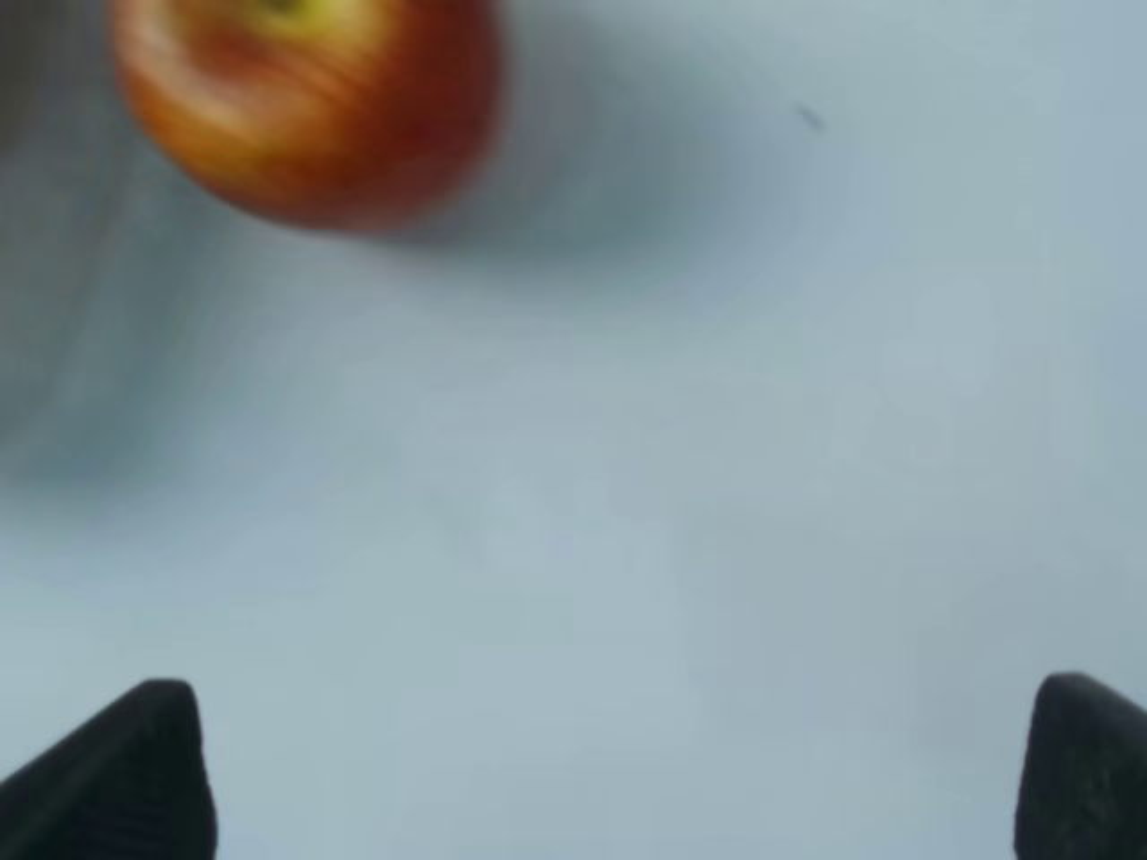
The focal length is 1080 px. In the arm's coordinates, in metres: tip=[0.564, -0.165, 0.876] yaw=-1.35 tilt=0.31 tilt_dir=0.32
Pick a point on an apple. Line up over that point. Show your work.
Apple: at (307, 99)
Spot straight below the gripper: (606, 506)
Error right in the image ≈ -0.055 m
Error up in the image ≈ 0.086 m
Image right, in the arm's axes = (cos(yaw), sin(yaw)) = (cos(-1.35), sin(-1.35)) = (0.219, -0.976)
Image up, in the arm's axes = (-sin(yaw), cos(yaw)) = (0.976, 0.219)
Move = error right × image right + error up × image up = -0.055 × (0.219, -0.976) + 0.086 × (0.976, 0.219) = (0.072, 0.073) m
Target = tip + move = (0.564, -0.165) + (0.072, 0.073) = (0.636, -0.092) m
Distance to move = √(0.072² + 0.073²) = 0.103 m
Already lined up (within 0.02 m)? 0.103 ≥ 0.02, so no
